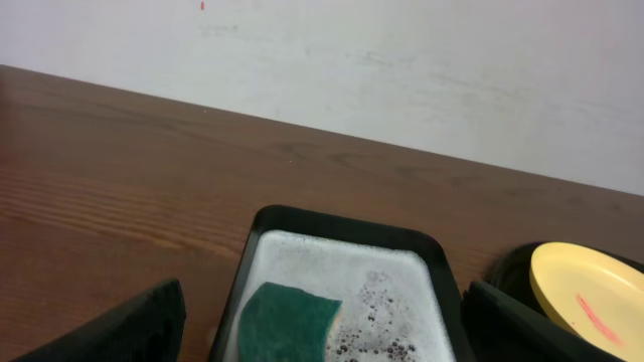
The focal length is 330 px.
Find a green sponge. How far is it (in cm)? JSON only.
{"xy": [287, 318], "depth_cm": 23.1}
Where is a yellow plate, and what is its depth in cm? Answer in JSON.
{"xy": [587, 286], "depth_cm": 37.3}
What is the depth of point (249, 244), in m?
0.29
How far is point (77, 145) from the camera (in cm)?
40.0
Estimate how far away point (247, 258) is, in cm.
27.9
